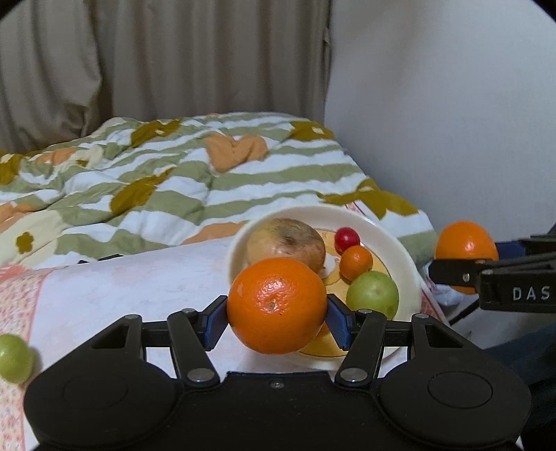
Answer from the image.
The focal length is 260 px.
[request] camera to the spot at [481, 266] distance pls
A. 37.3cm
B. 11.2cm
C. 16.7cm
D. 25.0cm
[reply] B.
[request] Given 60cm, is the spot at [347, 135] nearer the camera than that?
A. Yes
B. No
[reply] B.
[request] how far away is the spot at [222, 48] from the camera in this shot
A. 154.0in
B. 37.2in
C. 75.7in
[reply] B.
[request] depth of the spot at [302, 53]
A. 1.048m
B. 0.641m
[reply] A.
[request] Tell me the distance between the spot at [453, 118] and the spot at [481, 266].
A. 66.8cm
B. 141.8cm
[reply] A.
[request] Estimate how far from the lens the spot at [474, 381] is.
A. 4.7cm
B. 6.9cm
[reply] A.
